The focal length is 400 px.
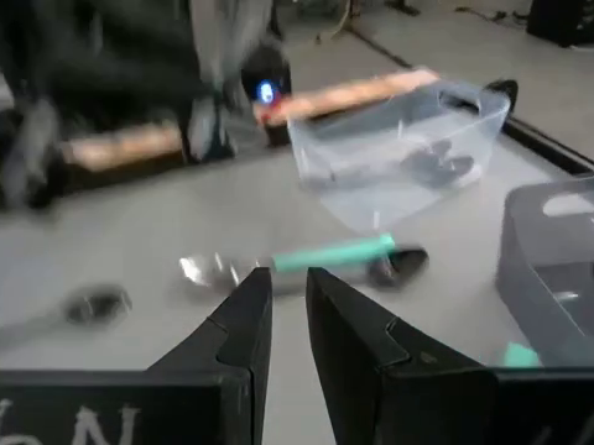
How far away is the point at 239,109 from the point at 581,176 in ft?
1.331

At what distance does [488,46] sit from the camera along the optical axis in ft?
10.494

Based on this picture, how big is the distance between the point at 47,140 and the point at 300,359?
222 mm

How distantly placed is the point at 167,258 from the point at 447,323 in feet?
0.861

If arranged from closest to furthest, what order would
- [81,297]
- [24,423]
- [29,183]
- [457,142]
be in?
[24,423] < [29,183] < [81,297] < [457,142]

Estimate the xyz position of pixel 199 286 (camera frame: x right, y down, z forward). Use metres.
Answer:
(-0.087, 0.056, 0.351)

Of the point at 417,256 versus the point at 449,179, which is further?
the point at 449,179

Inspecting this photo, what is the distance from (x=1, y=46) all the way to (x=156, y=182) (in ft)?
1.152

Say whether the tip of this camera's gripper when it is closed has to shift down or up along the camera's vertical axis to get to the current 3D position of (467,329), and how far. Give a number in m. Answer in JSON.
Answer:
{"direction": "down", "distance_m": 0.062}

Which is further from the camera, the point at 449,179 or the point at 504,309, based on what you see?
the point at 449,179

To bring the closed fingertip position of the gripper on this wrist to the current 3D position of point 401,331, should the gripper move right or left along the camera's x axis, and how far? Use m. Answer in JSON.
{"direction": "right", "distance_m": 0.018}

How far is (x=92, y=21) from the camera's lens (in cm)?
18.1

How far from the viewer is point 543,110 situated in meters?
2.325

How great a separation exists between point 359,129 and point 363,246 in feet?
0.681

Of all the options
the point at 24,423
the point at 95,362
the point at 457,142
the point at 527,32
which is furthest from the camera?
the point at 527,32

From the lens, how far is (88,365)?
1.012 feet

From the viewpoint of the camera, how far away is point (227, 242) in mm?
411

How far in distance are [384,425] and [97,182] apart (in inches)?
20.51

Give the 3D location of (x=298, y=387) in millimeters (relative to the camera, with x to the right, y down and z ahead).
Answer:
(1, 116, 284)

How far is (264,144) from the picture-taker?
528 mm

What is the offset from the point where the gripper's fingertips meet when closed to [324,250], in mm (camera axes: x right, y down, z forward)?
(25, 8, 266)

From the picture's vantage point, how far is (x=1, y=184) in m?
0.176

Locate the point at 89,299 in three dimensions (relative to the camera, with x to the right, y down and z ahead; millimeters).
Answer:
(-196, 73, 363)

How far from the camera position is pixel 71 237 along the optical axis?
441 mm

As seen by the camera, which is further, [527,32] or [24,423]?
[527,32]

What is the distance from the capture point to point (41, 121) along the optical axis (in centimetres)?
17.5

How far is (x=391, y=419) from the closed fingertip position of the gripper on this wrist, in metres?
0.051
